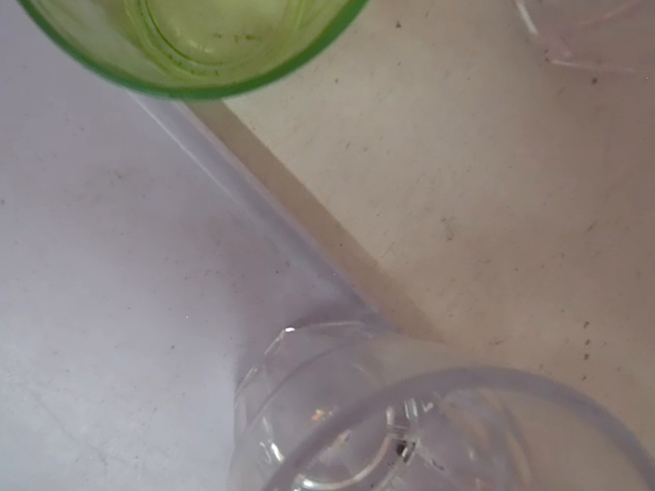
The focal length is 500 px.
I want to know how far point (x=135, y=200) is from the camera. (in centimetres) I'd estimate 15.6cm.
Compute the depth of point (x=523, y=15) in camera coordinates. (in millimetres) 184mm from the camera.
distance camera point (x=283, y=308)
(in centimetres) 17.2cm.
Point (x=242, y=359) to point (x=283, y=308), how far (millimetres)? The distance is about 22mm.
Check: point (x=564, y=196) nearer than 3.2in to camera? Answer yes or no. No
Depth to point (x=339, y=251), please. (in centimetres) Estimated at 17.6cm.
